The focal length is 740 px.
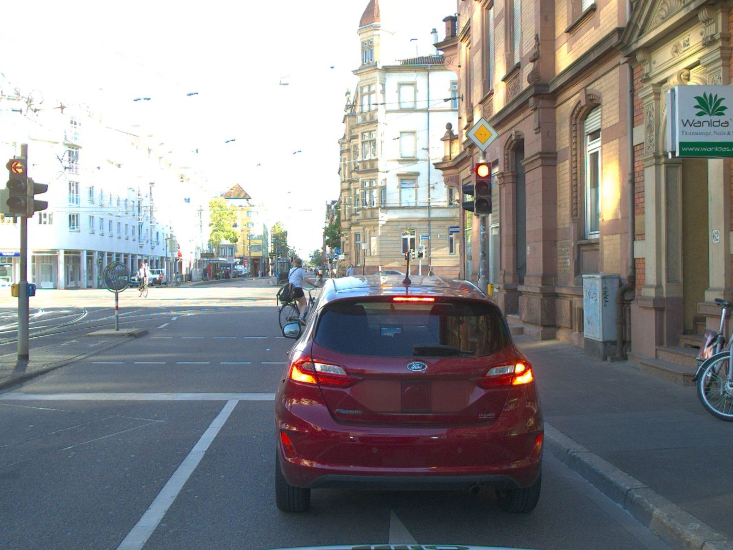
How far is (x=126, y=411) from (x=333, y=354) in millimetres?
4490

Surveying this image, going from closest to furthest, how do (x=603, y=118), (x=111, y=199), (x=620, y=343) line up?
(x=620, y=343) → (x=603, y=118) → (x=111, y=199)

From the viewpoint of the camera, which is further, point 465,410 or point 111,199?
point 111,199

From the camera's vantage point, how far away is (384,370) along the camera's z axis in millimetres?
4207

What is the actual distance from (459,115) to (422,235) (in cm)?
3854

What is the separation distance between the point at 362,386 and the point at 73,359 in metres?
9.43

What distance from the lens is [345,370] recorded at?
174 inches

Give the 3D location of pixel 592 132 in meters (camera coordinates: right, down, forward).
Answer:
(4.12, -2.48, 13.46)

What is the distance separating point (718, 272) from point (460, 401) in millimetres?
5799

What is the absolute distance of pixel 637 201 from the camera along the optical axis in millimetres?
11040

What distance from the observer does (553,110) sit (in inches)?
575

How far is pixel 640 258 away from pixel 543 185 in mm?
3900

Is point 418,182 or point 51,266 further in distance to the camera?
point 51,266

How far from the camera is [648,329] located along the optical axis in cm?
1043

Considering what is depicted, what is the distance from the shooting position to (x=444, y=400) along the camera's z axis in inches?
166

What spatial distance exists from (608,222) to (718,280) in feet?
11.5

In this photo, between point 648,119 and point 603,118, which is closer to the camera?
point 648,119

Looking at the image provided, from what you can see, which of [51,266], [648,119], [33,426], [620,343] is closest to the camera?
[33,426]

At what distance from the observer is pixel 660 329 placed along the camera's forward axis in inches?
400

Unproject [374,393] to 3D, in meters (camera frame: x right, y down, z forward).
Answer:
(0.05, 0.64, 4.25)

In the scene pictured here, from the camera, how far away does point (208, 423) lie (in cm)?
739

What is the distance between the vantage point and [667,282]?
1017 centimetres

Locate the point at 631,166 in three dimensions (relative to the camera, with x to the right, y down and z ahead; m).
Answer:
(3.99, -1.56, 11.11)
